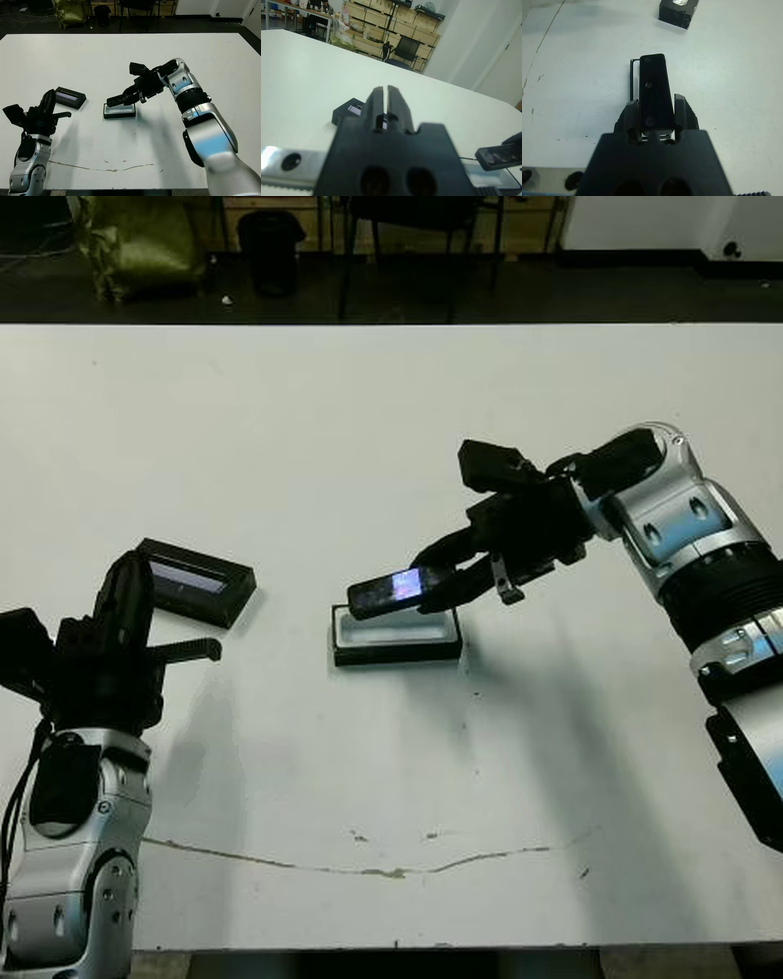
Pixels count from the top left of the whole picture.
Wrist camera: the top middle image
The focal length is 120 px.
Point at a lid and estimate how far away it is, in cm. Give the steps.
Position in the image: (349, 112)
Endpoints: (331, 122), (362, 102)
Apparent span = sqrt((362 - 331)**2 + (122 - 102)**2) = 37 px
Real span ~ 5.8 cm
Distance = focal length * real span / apparent span = 120 * 5.8 / 37 = 18.8 cm
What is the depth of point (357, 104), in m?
0.205
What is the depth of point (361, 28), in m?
2.528
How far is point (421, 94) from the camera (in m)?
0.420
